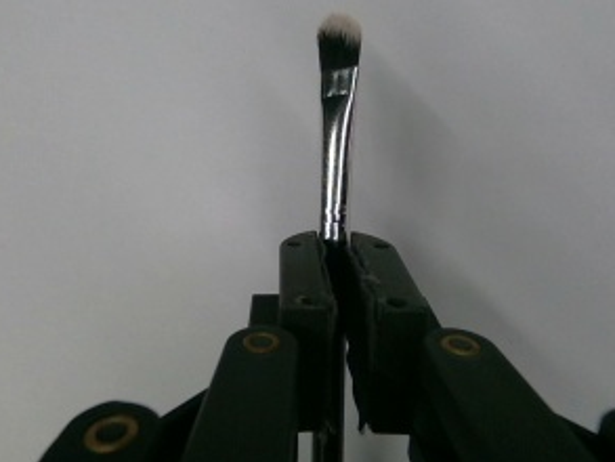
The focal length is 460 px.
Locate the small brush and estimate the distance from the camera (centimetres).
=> 336,120, 9 cm
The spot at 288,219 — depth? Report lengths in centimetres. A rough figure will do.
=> 14
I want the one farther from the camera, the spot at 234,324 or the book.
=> Book not found
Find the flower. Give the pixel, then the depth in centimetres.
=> No flower in view
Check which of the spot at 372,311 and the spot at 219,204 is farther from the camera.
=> spot at 219,204
